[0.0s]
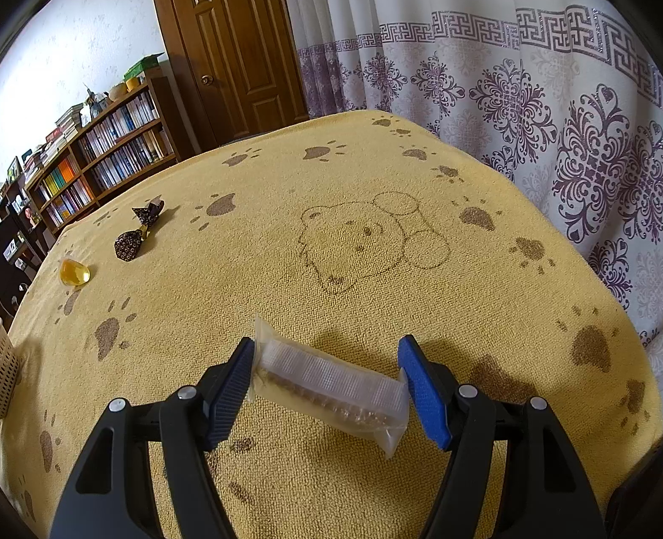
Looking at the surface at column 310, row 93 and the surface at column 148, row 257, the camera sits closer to the surface at column 148, row 257.
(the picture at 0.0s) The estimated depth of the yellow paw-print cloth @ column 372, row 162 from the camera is 27.3 centimetres.
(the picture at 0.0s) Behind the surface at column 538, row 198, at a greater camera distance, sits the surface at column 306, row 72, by 85.2 centimetres.
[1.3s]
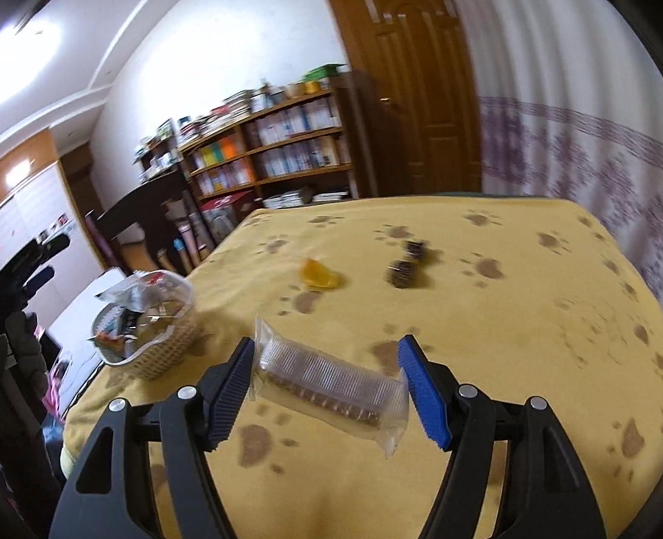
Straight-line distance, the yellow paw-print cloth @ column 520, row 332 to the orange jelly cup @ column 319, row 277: 25.9 centimetres.
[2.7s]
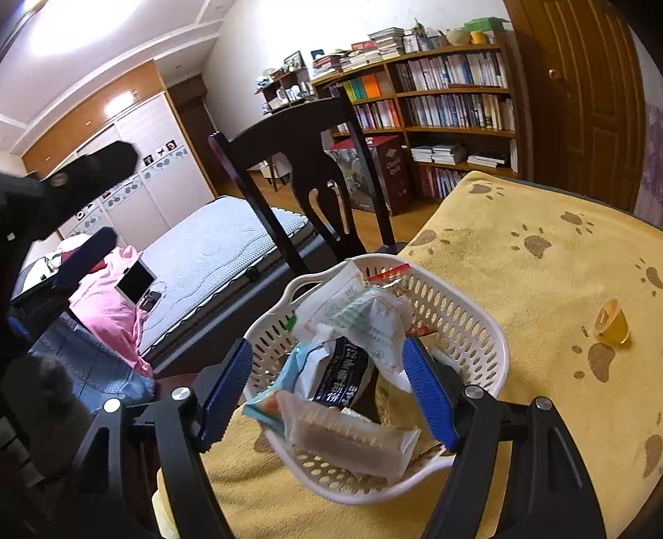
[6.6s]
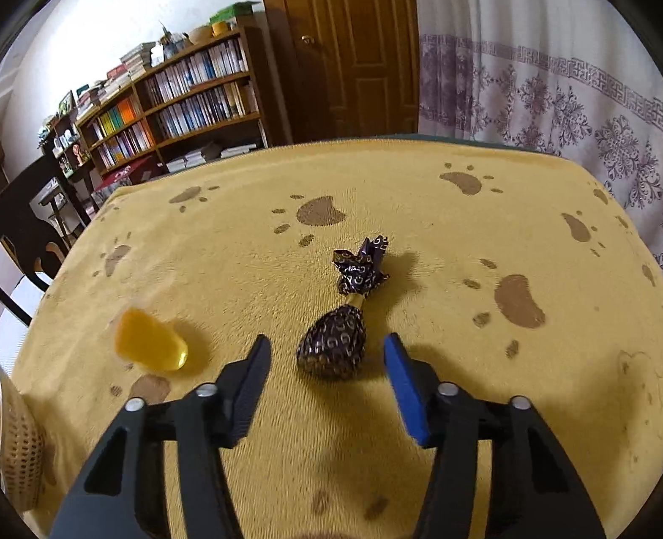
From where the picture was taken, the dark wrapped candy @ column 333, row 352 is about 11.1 centimetres away.
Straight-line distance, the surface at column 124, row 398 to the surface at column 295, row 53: 162.5 centimetres.
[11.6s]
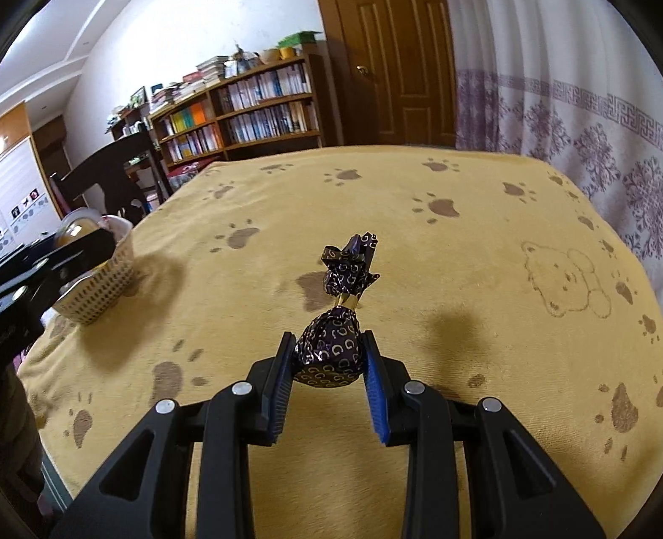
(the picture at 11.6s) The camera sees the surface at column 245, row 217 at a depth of 34.1 centimetres.
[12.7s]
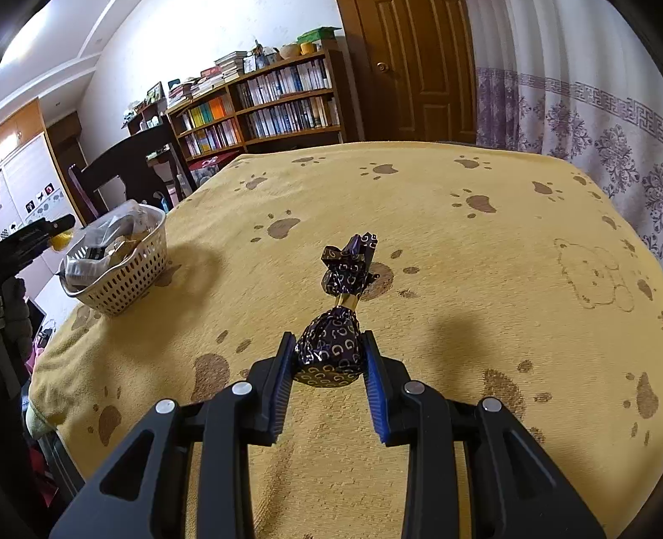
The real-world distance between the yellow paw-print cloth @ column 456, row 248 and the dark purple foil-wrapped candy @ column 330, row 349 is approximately 18.2 centimetres.
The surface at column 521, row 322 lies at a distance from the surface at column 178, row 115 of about 271.7 centimetres.
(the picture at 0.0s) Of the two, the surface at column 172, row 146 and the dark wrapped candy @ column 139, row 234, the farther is the surface at column 172, row 146.
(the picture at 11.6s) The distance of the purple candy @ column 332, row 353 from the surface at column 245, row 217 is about 28.8 centimetres.
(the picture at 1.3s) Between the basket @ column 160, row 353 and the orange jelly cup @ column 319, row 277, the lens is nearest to the basket.
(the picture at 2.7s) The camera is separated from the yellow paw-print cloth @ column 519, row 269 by 24.8 centimetres.
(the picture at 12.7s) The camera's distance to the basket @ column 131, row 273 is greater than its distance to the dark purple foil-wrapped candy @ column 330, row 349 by 12.3 centimetres.
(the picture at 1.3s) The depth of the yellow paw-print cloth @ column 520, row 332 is 21.4 centimetres.
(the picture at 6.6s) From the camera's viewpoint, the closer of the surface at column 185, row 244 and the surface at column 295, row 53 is the surface at column 185, row 244.
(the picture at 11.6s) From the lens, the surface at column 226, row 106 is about 154.9 centimetres away.
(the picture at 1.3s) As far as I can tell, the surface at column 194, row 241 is 251.0 centimetres from the camera.
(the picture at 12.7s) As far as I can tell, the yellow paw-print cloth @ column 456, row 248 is 22.9 centimetres from the camera.
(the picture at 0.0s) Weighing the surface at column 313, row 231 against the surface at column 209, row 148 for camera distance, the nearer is the surface at column 313, row 231.
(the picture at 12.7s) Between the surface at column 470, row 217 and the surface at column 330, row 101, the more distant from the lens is the surface at column 330, row 101.
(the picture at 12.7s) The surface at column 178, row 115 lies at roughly 180.8 centimetres from the camera.
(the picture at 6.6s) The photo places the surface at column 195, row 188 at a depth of 27.6 centimetres.
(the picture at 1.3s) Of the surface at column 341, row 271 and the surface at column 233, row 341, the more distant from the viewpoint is the surface at column 341, row 271.
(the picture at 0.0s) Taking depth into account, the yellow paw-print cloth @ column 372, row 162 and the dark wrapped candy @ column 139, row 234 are 28.1 centimetres apart.
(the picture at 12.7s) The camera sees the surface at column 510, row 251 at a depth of 21.1 centimetres.
